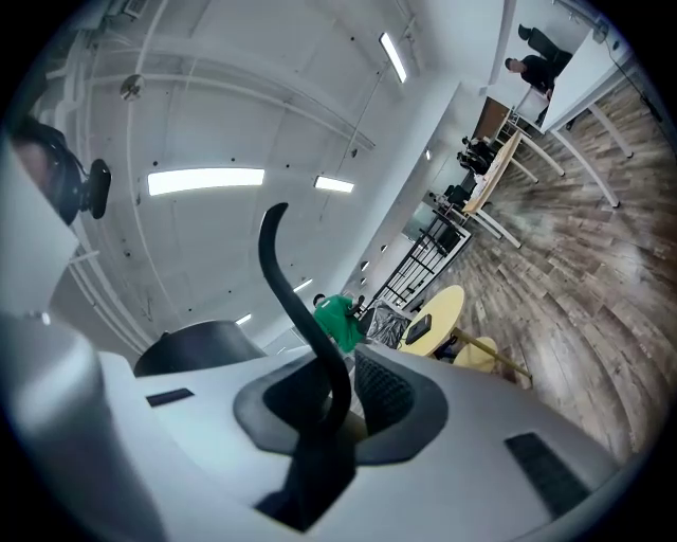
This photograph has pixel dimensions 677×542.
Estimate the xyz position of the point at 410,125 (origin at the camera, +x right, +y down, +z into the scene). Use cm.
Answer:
(180.7, -360.4, 304.5)

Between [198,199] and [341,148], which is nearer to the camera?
[198,199]

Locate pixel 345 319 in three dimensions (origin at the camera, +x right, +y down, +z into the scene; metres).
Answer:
(0.071, 0.624, 1.886)

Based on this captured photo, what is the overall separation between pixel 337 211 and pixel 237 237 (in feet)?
9.843

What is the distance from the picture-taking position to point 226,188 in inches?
84.06

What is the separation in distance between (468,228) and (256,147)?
5.485 meters

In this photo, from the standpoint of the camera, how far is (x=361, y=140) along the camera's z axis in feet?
10.693

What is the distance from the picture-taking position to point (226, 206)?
2350 millimetres

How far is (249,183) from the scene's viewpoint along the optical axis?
61.84 inches

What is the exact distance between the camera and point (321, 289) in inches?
262.41

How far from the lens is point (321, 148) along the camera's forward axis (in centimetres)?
288.6

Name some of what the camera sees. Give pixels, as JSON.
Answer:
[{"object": "thin curved handle", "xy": [302, 318]}]

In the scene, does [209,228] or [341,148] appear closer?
[209,228]

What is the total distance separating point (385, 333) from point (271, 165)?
3.168m

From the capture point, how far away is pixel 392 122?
3.214 meters

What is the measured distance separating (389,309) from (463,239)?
10.342 feet

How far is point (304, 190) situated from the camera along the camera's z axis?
135.73 inches

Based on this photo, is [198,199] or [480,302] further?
[198,199]
